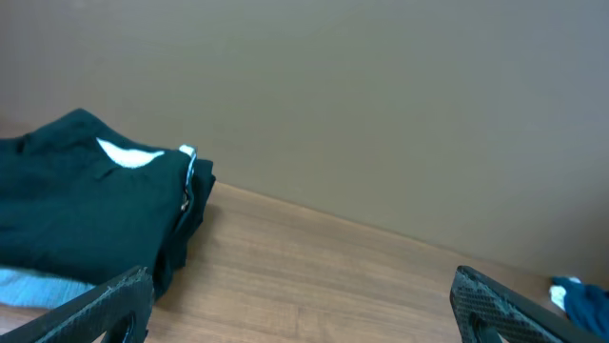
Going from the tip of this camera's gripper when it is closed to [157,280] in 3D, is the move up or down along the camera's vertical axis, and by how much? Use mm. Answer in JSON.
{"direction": "down", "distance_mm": 71}

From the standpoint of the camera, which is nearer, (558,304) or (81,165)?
(81,165)

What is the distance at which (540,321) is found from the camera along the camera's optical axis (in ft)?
0.20

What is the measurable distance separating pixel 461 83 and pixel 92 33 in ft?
2.13

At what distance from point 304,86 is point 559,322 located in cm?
53.4

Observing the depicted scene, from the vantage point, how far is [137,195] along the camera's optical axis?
0.33 m

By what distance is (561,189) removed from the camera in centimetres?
66.2

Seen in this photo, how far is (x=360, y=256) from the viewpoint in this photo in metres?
0.56

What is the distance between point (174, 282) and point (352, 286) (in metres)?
0.26

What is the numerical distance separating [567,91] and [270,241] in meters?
0.61

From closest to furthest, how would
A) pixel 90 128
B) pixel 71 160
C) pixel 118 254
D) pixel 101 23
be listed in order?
1. pixel 118 254
2. pixel 71 160
3. pixel 90 128
4. pixel 101 23

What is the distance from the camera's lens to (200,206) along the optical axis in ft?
1.44

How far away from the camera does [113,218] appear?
11.75 inches

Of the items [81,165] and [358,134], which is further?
[358,134]

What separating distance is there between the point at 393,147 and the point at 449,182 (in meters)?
0.15

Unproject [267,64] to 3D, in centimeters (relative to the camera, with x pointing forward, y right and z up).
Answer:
(54.2, -6.5, 19.0)

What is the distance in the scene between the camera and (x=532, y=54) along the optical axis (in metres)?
0.54

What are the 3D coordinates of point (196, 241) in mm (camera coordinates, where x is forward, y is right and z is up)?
(442, -155, -99)

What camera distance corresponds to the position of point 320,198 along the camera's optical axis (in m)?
0.66

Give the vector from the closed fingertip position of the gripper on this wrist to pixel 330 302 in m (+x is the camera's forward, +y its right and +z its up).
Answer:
(0.328, 0.037, -0.145)

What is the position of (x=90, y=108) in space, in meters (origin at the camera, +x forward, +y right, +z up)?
(0.565, -0.395, 0.118)

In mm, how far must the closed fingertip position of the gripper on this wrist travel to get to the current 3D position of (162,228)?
251

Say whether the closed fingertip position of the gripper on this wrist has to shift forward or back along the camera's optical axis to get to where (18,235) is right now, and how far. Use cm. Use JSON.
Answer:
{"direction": "forward", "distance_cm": 16.5}

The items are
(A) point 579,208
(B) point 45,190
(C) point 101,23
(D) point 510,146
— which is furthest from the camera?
(A) point 579,208

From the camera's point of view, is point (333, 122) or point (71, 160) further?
point (333, 122)

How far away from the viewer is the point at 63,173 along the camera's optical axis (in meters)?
0.36

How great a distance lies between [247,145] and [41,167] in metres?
0.32
